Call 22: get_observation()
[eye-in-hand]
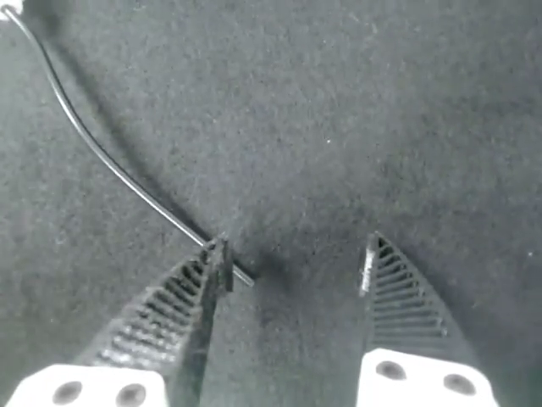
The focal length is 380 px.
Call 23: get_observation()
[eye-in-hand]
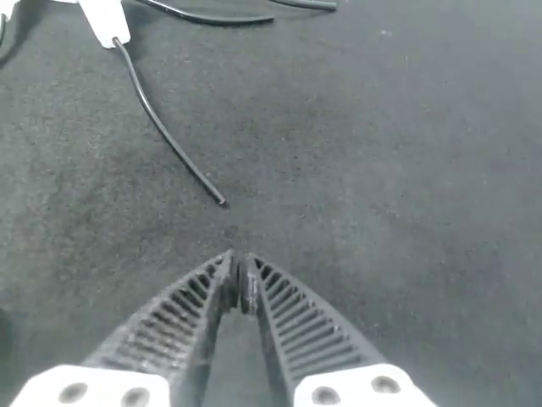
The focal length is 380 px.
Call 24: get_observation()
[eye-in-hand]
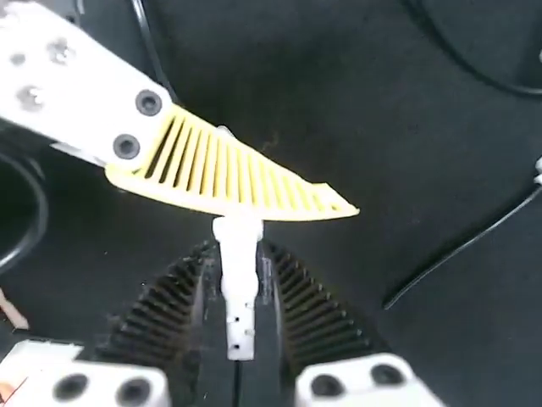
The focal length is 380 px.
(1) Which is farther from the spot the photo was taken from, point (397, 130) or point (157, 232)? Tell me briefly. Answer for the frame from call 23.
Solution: Probably point (397, 130).
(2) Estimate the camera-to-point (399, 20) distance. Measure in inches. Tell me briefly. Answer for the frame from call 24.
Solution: Point (399, 20) sits about 8.7 inches away.
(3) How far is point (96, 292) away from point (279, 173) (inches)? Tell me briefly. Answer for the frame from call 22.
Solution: That's roughly 3.1 inches.
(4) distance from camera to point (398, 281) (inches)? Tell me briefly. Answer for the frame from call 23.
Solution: Its depth is about 7.3 inches.
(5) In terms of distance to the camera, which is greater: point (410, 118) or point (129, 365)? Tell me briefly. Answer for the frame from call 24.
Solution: Point (410, 118) is more distant.
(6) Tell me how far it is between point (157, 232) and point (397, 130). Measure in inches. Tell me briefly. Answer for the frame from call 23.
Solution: About 5.8 inches, straight-line.
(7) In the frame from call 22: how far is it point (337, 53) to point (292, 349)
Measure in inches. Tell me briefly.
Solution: Roughly 4.1 inches in a straight line.
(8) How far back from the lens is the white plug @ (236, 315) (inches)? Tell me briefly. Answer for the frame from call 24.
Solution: Around 5.0 inches.
